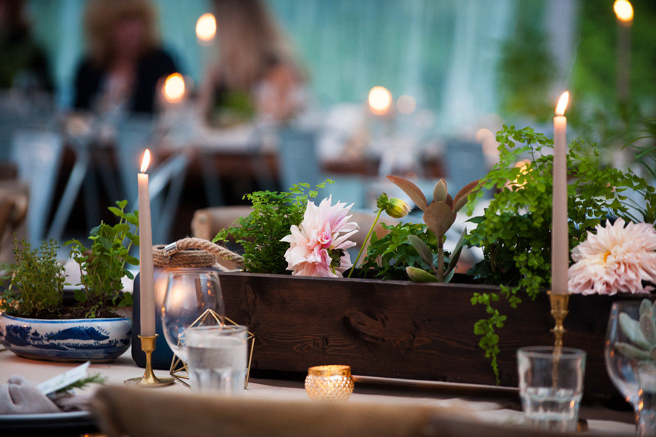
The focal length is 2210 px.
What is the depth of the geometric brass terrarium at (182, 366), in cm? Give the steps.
Opposite edges: (172, 357), (252, 357)
Actual size ≈ 13.0 cm
Apparent size = 252 − 172 = 80 px
Depth = focal length × actual size ÷ apparent size = 2210 × 13.0 ÷ 80 = 359.1 cm
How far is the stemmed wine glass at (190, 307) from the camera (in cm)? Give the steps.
Opposite edges: (185, 268), (185, 361)
Actual size ≈ 14.7 cm
Apparent size = 361 − 268 = 93 px
Depth = focal length × actual size ÷ apparent size = 2210 × 14.7 ÷ 93 = 349.3 cm
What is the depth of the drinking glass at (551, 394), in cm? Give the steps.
Opposite edges: (551, 346), (551, 430)
Actual size ≈ 12.2 cm
Apparent size = 430 − 346 = 84 px
Depth = focal length × actual size ÷ apparent size = 2210 × 12.2 ÷ 84 = 321.0 cm
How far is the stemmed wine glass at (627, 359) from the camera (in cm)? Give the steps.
Opposite edges: (639, 301), (639, 436)
Actual size ≈ 20.1 cm
Apparent size = 436 − 301 = 135 px
Depth = focal length × actual size ÷ apparent size = 2210 × 20.1 ÷ 135 = 329.0 cm
